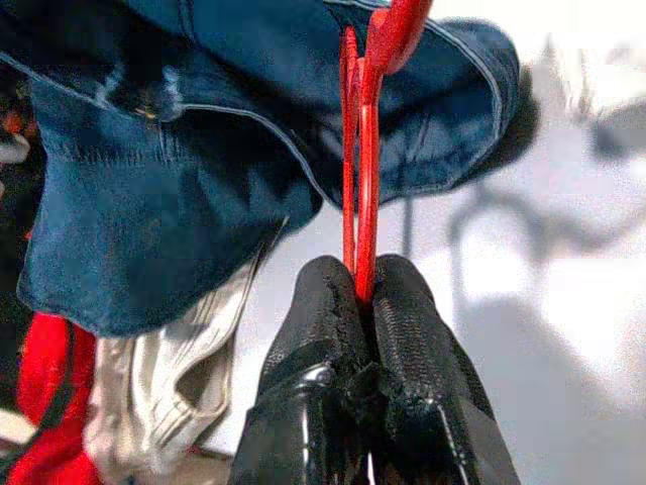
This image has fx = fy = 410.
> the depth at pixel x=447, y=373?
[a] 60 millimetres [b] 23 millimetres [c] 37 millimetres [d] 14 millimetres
a
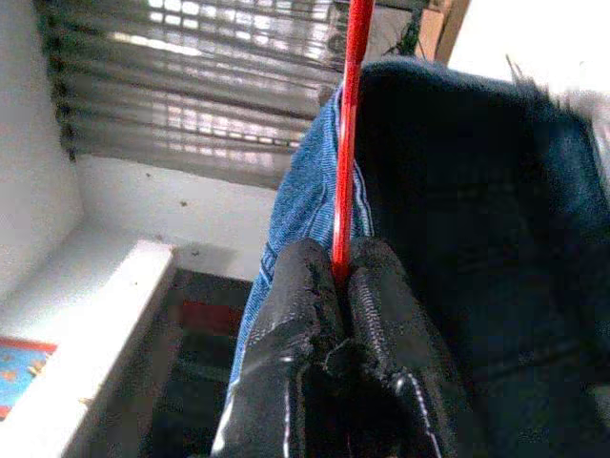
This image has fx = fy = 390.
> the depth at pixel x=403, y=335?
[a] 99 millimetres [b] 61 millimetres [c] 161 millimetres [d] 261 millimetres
b
